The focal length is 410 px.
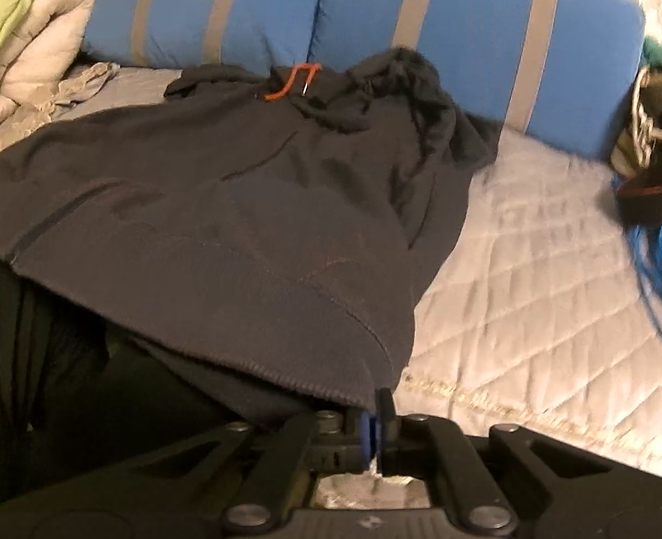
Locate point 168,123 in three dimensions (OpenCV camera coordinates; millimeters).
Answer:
(-215, -193, 488)

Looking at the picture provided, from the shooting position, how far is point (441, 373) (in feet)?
0.994

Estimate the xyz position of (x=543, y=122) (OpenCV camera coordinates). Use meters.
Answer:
(0.359, -0.261, 0.611)

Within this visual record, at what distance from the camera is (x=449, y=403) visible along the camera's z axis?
0.958ft

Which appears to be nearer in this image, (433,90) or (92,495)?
(92,495)

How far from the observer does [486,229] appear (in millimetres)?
423

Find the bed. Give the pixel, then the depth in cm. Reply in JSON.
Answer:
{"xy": [535, 278], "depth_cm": 37.2}

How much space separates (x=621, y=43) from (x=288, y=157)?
598mm

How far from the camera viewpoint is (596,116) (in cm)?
56.6

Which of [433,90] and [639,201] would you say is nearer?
[639,201]

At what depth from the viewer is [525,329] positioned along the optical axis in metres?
0.327

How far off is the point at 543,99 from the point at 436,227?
1.341ft

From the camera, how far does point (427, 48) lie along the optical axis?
2.076 feet

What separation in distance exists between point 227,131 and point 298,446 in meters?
0.522

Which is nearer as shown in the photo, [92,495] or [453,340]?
[92,495]

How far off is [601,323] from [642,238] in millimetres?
219

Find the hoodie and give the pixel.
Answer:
[216, 212]

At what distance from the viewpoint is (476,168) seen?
51.0 cm

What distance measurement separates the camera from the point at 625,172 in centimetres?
54.4
